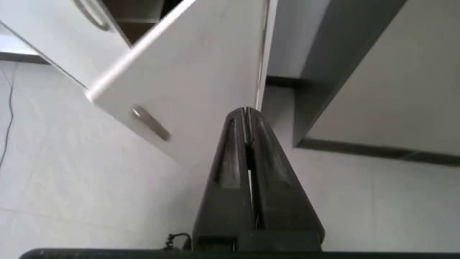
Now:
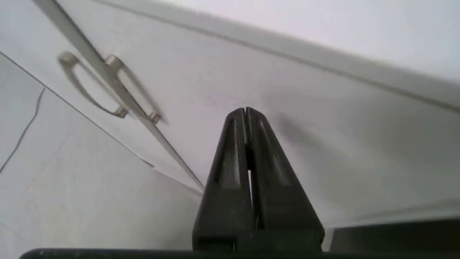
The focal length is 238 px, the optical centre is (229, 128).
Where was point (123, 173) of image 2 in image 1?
[114, 136]
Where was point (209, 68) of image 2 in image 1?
out of view
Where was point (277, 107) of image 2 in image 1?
out of view
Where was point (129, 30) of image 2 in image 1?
out of view
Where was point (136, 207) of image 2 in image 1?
[133, 160]
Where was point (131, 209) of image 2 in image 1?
[130, 163]
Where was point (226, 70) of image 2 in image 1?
out of view
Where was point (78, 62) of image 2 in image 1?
out of view
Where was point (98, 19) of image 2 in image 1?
out of view
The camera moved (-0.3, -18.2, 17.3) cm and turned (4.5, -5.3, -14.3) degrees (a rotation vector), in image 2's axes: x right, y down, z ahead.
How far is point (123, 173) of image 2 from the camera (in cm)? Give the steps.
In image 1: (114, 136)
Lens distortion: small
With the camera's turn undone = (114, 136) rotated by (-4.5, 5.3, 14.3) degrees = (139, 129)
Shift in y = 129 - 173 = -44 px
Pixels from centre = 129 - 128 = 1 px
Depth = (focal length * move down - pixels from centre * move ahead) / shift = (238 * (-18.2) - 1 * 17.3) / (-44) = (-4331.6 - 17.3) / (-44) = -4348.9 / (-44) = 98.8 cm
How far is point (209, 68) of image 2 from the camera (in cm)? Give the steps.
In image 1: out of view, so can't triangulate
Depth: about 16.1 cm
